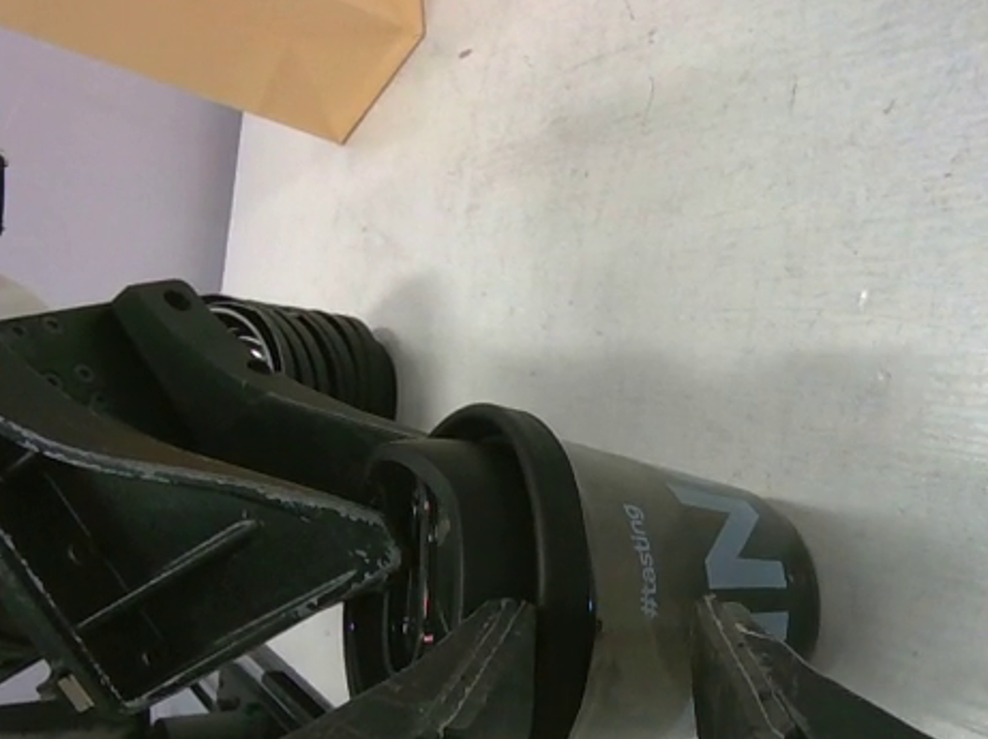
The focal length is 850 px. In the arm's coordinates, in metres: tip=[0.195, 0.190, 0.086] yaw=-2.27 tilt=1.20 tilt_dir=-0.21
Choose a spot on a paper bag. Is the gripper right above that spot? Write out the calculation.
Paper bag: pixel (294, 43)
Going straight down, the gripper lands at: (893, 575)
Gap right in the picture ≈ -0.319 m
Gap up in the picture ≈ 0.277 m
Picture right, in the arm's axes = (cos(yaw), sin(yaw)) = (cos(-2.27), sin(-2.27)) = (-0.644, -0.765)
Picture up, in the arm's axes = (-sin(yaw), cos(yaw)) = (0.765, -0.644)
Move = gap right × picture right + gap up × picture up = -0.319 × (-0.644, -0.765) + 0.277 × (0.765, -0.644) = (0.417, 0.066) m
Target = tip + move = (0.195, 0.190) + (0.417, 0.066) = (0.612, 0.256) m
Length of the move = √(0.417² + 0.066²) = 0.422 m
Lined up (within 0.02 m)? 0.422 ≥ 0.02, so no
